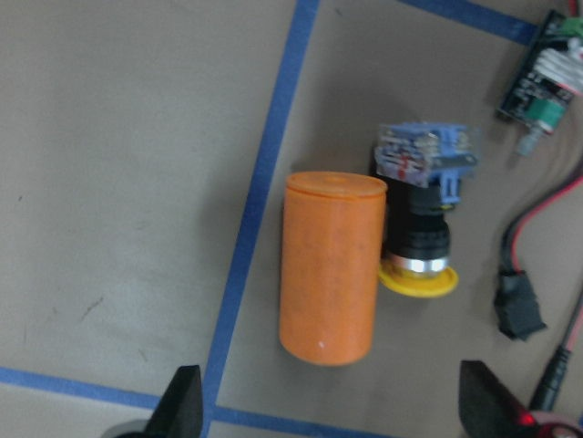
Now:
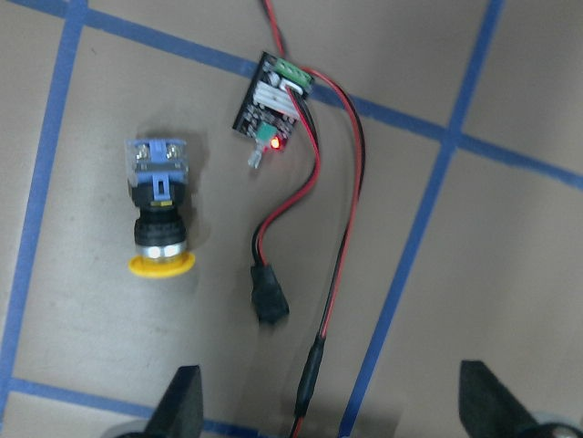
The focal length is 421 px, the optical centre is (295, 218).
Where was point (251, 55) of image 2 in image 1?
[528, 14]
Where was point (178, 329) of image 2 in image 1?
[406, 348]
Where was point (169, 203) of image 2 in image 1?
[450, 206]
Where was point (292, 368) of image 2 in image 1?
[525, 384]
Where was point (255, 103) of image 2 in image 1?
[531, 76]
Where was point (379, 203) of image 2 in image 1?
out of view
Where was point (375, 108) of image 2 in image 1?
out of view
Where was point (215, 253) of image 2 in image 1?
[456, 259]
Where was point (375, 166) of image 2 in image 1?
out of view
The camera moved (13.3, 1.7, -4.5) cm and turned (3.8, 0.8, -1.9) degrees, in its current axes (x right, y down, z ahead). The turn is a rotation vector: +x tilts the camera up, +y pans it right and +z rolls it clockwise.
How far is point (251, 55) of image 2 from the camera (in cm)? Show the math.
Same point in image 1: (528, 14)
Lens distortion: small
Without the rotation = (528, 14) rotated by (-3.8, -0.8, 1.9) degrees = (520, 56)
Disparity in x = 520 - 251 = 269 px
Pixels from centre = 520 - 295 = 225 px
Depth = (focal length * move right - pixels from centre * move ahead) / disparity = (421 * 13.3 - 225 * (-4.5)) / 269 = (5599.3 - (-1012.5)) / 269 = 6611.8 / 269 = 24.6 cm
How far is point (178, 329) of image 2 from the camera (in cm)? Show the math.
Same point in image 1: (406, 348)
Lens distortion: small
Without the rotation = (406, 348) rotated by (-3.8, -0.8, 1.9) degrees = (397, 382)
Disparity in x = 397 - 178 = 219 px
Pixels from centre = 397 - 295 = 102 px
Depth = (focal length * move right - pixels from centre * move ahead) / disparity = (421 * 13.3 - 102 * (-4.5)) / 219 = (5599.3 - (-459)) / 219 = 6058.3 / 219 = 27.7 cm
